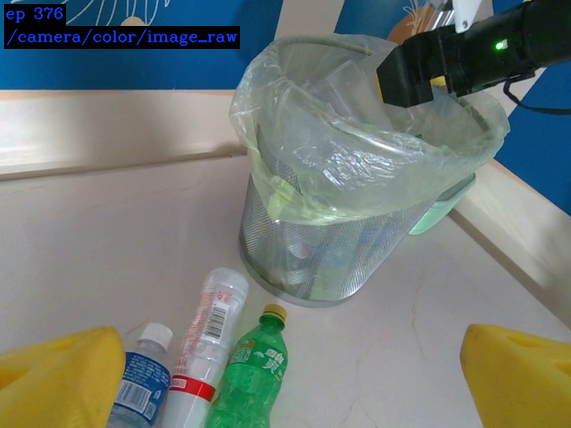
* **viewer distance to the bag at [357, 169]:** 0.296 metres
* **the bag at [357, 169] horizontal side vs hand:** right
